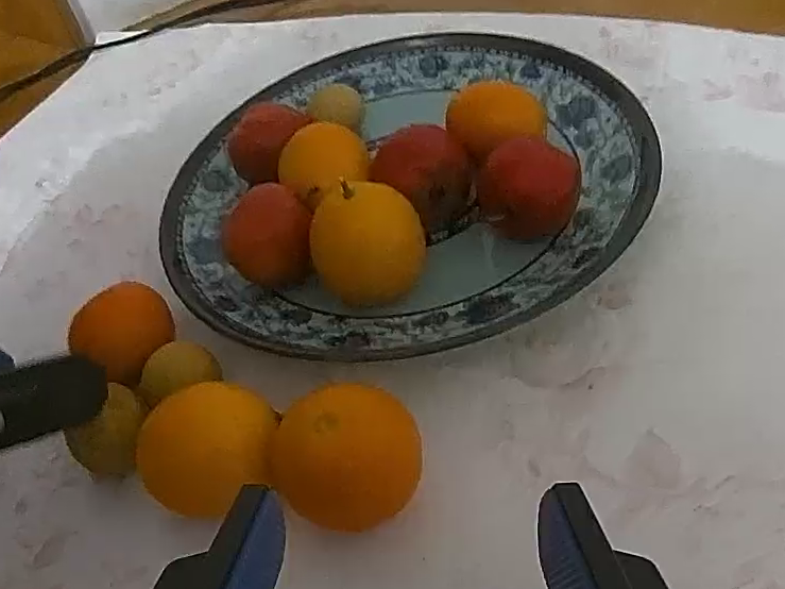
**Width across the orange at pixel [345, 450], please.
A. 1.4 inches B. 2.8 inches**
A.

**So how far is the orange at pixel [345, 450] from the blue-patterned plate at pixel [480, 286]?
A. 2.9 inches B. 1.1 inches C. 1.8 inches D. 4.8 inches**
A.

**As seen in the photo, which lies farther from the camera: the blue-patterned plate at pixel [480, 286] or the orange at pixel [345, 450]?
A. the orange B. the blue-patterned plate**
B.

